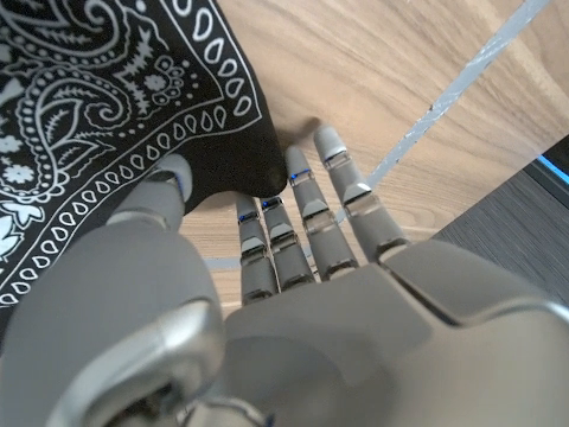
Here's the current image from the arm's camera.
**Need the closer of pixel (146,32) and pixel (48,250) to the camera.**
pixel (146,32)

**Tell me the distance from the viewpoint to pixel (5,241). (Unit: centimetres) Number only.**
12.9

**Depth reading at pixel (72,191), in centimetres? Number only.**
13.6

**Depth of pixel (65,140) from the viewer, in centimetres? Number only.**
11.1

**Depth reading at pixel (33,43), in centimetres? Number only.**
7.7

